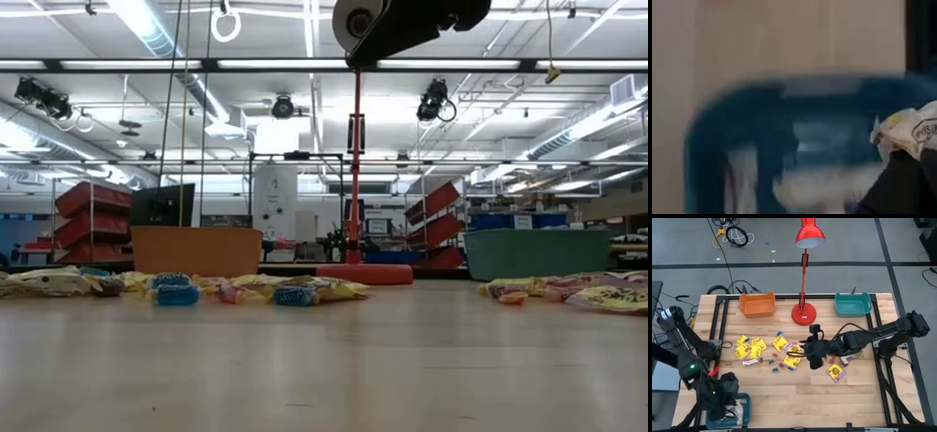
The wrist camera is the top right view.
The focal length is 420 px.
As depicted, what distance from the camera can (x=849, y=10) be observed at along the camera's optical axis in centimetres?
30.1

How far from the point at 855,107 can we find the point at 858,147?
0.112ft

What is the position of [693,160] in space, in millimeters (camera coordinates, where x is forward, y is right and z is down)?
(202, -45, 25)

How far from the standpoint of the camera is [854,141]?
0.948ft

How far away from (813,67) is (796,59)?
0.013m

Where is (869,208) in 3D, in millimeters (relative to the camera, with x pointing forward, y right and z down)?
(72, 13, 18)

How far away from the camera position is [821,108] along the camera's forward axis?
272 millimetres

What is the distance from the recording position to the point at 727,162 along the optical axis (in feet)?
0.841

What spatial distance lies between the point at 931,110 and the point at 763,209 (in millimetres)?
173

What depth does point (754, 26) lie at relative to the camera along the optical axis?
0.284m

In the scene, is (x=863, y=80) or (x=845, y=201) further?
(x=845, y=201)

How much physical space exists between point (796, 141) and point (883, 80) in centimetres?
8.4

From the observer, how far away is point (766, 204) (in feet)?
0.887

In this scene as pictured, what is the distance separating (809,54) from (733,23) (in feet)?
0.179

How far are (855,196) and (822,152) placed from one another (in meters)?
0.037

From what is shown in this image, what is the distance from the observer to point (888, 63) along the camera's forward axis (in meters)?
0.306

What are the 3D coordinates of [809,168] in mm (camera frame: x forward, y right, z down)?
(278, 11, 40)

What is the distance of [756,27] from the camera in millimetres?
284

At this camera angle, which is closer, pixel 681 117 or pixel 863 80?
pixel 863 80

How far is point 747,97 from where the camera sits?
0.711ft
